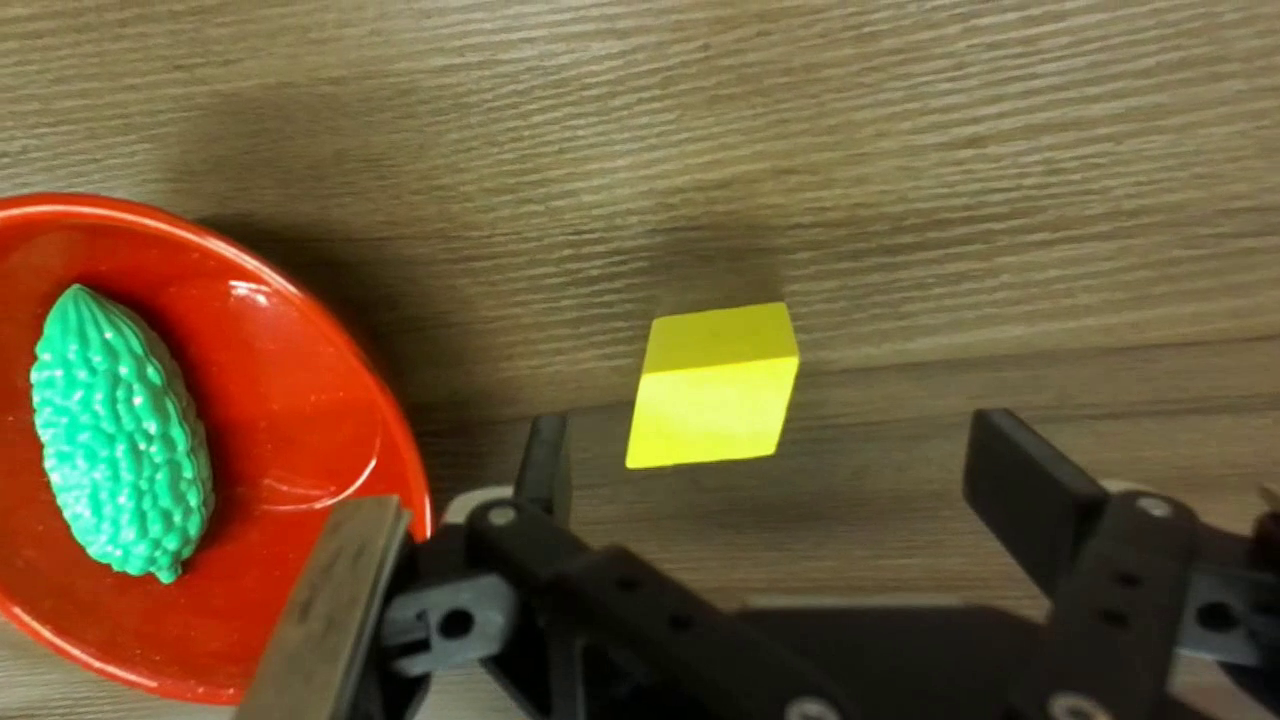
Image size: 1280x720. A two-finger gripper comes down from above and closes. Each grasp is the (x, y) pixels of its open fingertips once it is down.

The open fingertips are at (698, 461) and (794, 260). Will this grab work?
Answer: Yes

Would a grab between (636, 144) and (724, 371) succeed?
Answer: No

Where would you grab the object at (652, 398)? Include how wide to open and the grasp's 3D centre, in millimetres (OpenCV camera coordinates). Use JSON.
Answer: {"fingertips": [[726, 248], [730, 464]], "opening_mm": 65, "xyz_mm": [23, 0, 203]}

